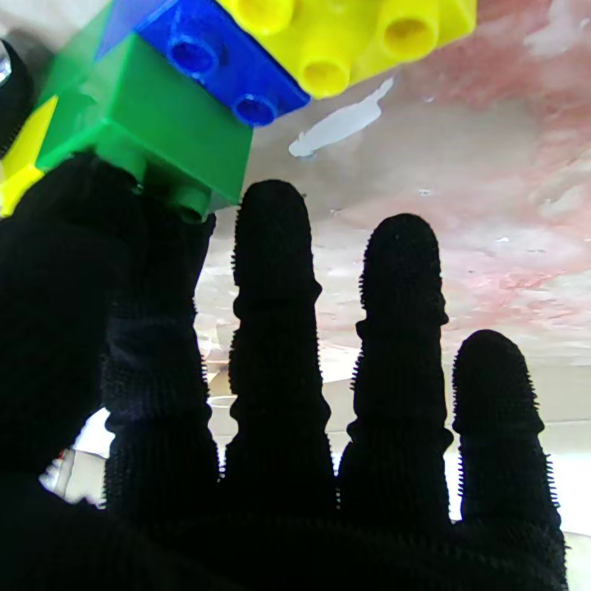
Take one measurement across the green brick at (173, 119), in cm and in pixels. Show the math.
Actual span: about 5.2 cm
Edge pixels: (48, 80), (250, 143)
Span in the image = sqrt((250 - 48)^2 + (143 - 80)^2) = 212 px
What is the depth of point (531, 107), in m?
0.115
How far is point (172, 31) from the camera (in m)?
0.082
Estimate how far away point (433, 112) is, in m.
0.122
